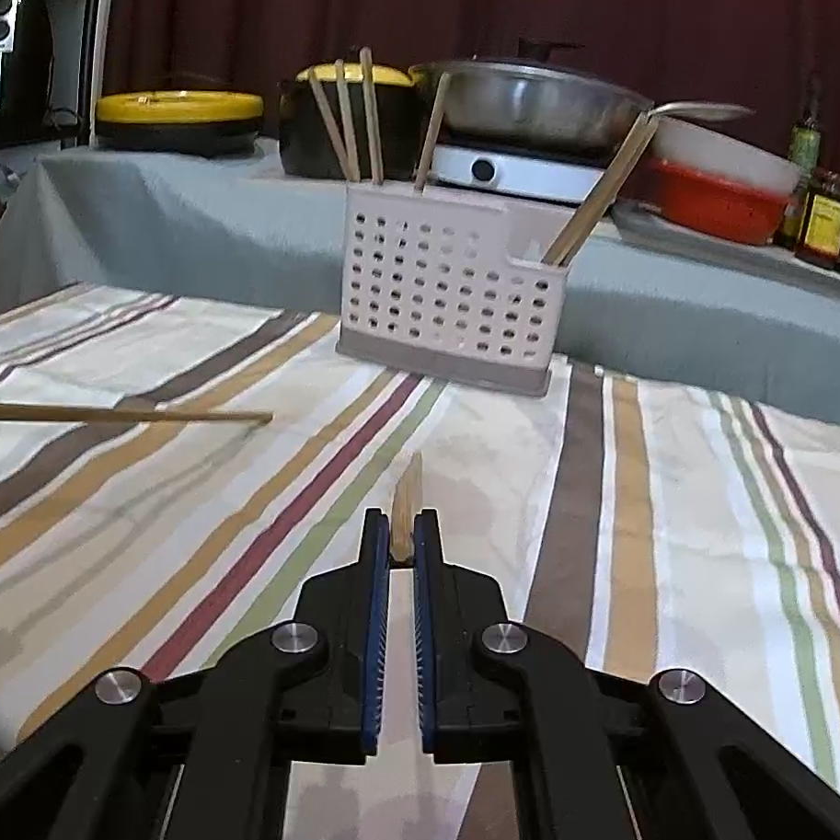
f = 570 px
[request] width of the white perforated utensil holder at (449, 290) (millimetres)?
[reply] 181 mm
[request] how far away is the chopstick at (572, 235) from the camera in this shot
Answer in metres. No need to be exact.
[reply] 0.38 m
